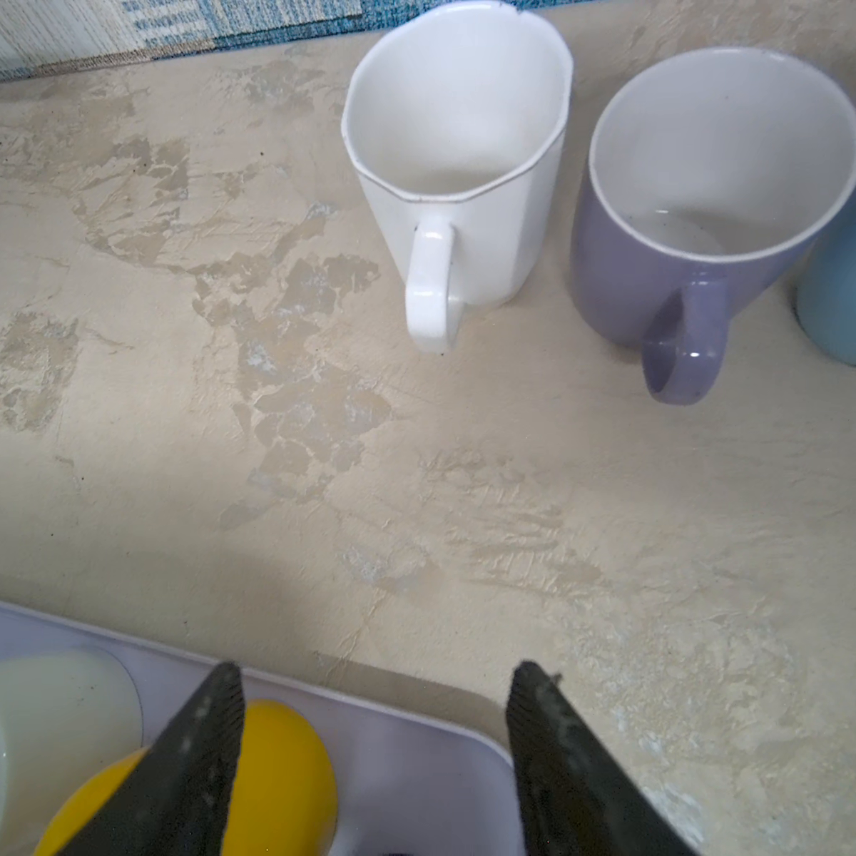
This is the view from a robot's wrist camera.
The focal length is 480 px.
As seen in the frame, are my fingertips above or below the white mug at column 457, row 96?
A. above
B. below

B

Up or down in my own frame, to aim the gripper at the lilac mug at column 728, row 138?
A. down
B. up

B

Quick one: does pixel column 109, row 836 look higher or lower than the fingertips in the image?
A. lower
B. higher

A

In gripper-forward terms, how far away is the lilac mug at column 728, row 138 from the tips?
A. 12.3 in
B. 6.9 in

B

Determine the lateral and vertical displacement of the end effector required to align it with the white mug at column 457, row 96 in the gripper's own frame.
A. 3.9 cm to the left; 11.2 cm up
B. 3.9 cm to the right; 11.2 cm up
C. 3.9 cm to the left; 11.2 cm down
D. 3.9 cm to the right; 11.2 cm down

B

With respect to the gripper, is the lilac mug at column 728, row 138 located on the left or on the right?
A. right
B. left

A

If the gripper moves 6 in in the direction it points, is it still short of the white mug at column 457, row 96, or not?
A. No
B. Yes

B

